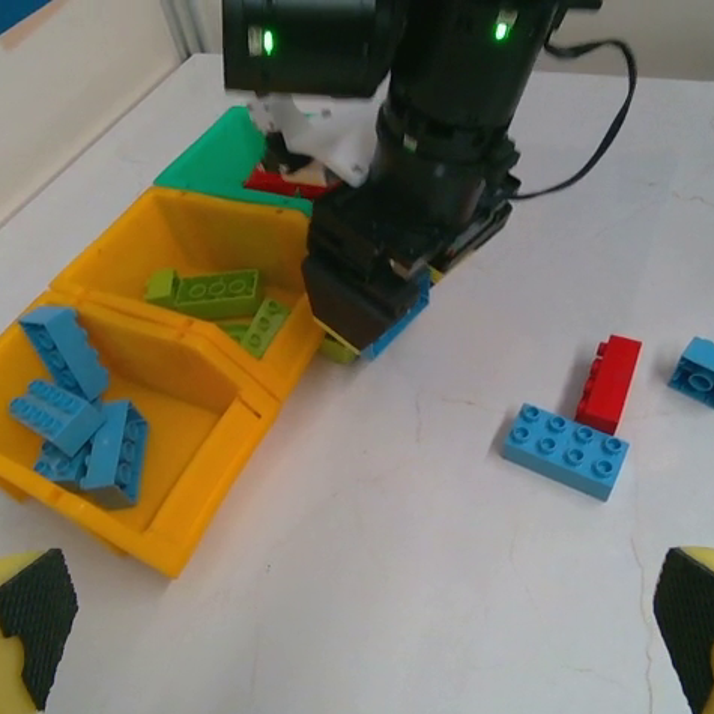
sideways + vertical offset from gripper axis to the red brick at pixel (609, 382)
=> Right: 6 inches, down: 4 inches.
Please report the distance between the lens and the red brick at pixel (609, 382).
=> About 14 inches.
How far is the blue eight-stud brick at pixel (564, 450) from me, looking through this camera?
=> About 13 inches.
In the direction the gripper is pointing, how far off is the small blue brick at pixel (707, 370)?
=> About 10 inches.
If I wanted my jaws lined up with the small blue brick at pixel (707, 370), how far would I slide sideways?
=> Right: 8 inches.
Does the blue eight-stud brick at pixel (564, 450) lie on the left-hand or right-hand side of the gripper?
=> Right.
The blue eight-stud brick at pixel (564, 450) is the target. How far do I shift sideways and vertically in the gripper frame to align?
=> Right: 5 inches, down: 5 inches.
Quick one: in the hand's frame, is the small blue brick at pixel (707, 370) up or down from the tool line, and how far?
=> Down: 3 inches.
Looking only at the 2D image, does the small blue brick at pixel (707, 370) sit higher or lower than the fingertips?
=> Higher.
